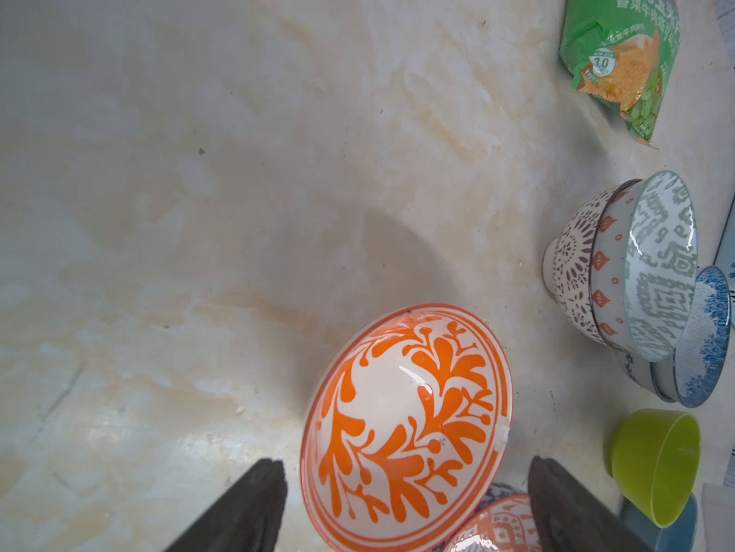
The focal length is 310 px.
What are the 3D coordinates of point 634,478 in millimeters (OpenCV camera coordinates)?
(262, 186, 274)

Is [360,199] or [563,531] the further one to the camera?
[360,199]

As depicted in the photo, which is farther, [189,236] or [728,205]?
[728,205]

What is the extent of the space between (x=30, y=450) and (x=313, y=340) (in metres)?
0.116

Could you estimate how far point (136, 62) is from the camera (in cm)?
13.7

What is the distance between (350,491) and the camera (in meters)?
0.155

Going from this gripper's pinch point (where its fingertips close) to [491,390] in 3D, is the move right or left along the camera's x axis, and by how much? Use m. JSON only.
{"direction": "right", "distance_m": 0.062}

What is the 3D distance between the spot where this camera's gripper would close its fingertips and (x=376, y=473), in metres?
0.091

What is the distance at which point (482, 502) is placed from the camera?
0.557ft

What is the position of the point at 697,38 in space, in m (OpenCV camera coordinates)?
(0.381, -0.257, 0.333)

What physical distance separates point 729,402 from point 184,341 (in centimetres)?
79.9

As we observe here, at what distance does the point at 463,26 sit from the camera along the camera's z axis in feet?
0.659

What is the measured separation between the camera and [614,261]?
0.170 metres

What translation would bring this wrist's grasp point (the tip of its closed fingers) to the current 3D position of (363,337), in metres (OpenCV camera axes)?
(-0.010, -0.030, 0.031)

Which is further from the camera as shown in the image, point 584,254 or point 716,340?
point 716,340

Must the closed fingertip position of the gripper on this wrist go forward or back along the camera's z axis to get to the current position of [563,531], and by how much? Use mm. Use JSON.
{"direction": "back", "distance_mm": 26}

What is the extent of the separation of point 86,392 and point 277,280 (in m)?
0.086

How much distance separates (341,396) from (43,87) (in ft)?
0.550

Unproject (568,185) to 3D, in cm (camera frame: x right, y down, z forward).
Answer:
(17.4, -7.3, 25.4)

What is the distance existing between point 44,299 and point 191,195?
0.212 feet

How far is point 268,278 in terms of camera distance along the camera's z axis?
16.2 centimetres

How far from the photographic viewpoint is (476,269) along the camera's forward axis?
21.8 cm

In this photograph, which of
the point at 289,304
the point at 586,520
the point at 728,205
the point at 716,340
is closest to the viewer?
the point at 586,520

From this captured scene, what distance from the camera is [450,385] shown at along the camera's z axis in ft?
0.593

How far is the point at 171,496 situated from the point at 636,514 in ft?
1.523

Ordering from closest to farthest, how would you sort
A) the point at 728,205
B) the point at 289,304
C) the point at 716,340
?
the point at 289,304
the point at 716,340
the point at 728,205

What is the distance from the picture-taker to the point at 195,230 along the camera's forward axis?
0.149m
